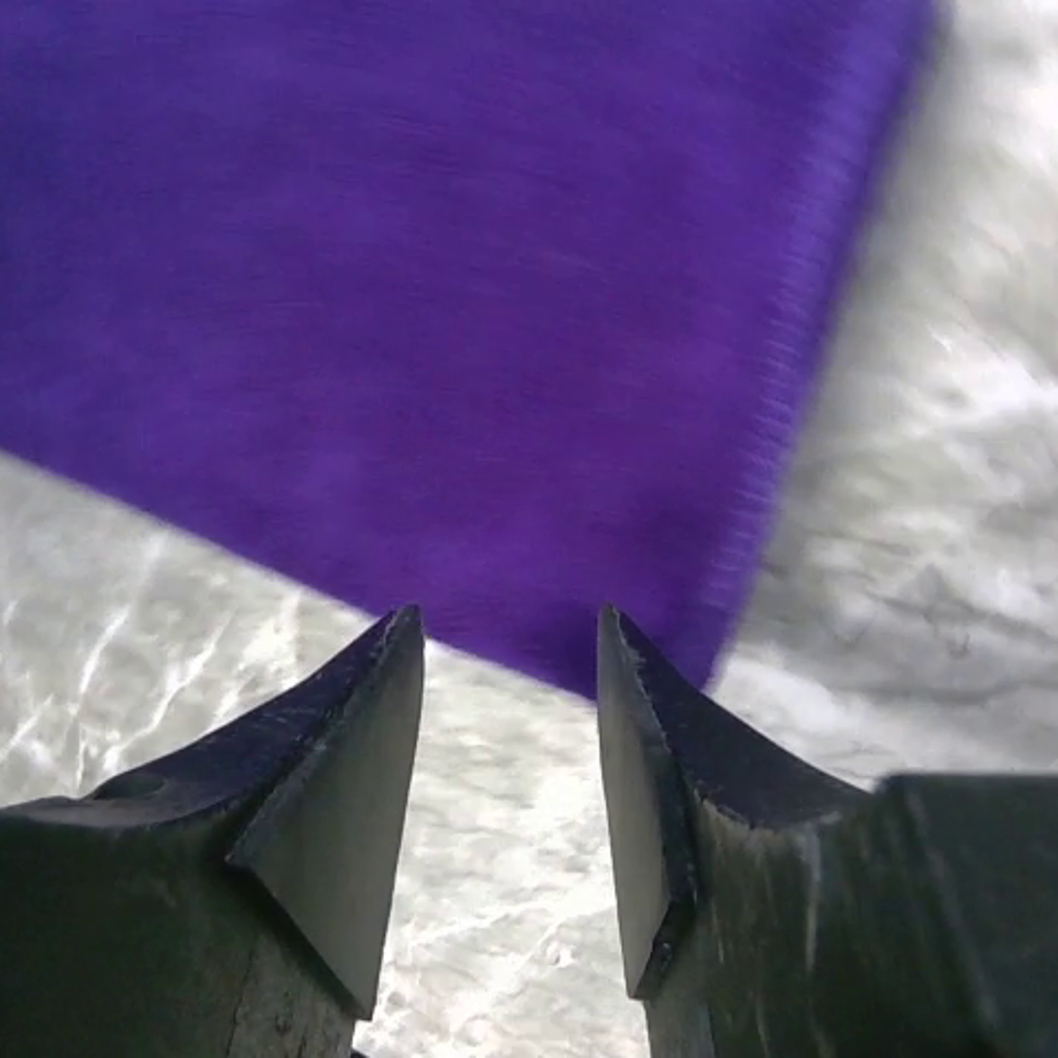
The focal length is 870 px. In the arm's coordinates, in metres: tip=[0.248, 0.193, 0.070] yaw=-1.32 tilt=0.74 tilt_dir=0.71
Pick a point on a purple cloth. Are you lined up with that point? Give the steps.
Purple cloth: at (424, 298)
Spot straight below the gripper: (597, 564)
Offset right in the picture ≈ -0.039 m
Offset up in the picture ≈ 0.056 m
Picture right, in the arm's axes = (cos(yaw), sin(yaw)) = (cos(-1.32), sin(-1.32)) = (0.248, -0.969)
Picture up, in the arm's axes = (-sin(yaw), cos(yaw)) = (0.969, 0.248)
Move = offset right × picture right + offset up × picture up = -0.039 × (0.248, -0.969) + 0.056 × (0.969, 0.248) = (0.045, 0.052) m
Goal = tip + move = (0.248, 0.193) + (0.045, 0.052) = (0.293, 0.245) m
Distance to move = √(0.045² + 0.052²) = 0.069 m
Lined up (within 0.02 m)? 0.069 ≥ 0.02, so no
